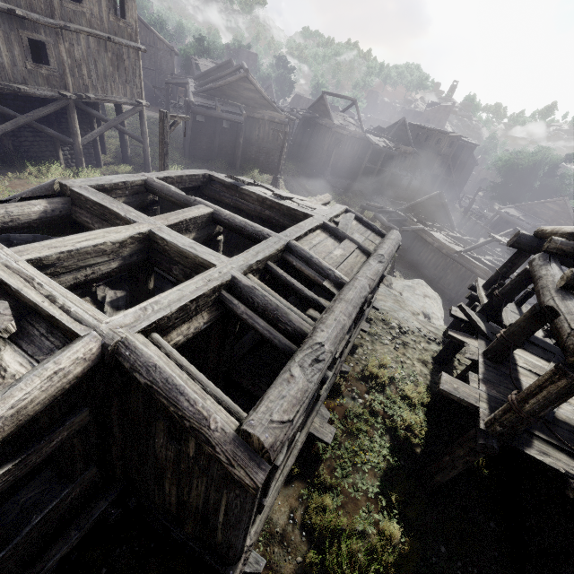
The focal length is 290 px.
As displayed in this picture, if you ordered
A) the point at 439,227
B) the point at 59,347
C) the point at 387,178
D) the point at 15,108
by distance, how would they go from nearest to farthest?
the point at 59,347 < the point at 15,108 < the point at 439,227 < the point at 387,178

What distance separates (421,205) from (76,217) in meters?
33.6

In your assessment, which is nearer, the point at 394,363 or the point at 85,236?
the point at 85,236

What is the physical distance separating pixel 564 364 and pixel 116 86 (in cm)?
2285

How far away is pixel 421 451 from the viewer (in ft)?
23.7

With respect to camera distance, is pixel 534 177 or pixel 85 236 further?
pixel 534 177

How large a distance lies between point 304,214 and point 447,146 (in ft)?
149

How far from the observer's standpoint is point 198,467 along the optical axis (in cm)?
355

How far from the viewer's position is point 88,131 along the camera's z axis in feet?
60.4

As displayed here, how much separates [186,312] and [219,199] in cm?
687

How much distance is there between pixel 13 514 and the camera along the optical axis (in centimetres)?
350

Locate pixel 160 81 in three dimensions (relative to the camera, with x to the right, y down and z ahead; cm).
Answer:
(-2006, -3277, 4569)

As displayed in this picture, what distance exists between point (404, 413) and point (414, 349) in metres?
3.32

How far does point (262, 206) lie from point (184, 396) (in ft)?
24.4

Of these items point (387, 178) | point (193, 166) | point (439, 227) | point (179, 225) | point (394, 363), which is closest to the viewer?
point (179, 225)

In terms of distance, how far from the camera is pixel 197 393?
11.0 feet

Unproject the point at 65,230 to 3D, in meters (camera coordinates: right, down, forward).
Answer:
(-5.49, -1.41, 7.12)

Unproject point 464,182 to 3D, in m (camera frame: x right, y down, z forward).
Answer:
(31.98, -18.86, 51.81)

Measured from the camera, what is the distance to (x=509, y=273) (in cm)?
988

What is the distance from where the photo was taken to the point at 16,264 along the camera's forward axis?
398 centimetres

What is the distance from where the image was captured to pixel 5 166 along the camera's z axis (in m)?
14.9

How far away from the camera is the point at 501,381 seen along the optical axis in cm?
638

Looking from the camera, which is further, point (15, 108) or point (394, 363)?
point (15, 108)
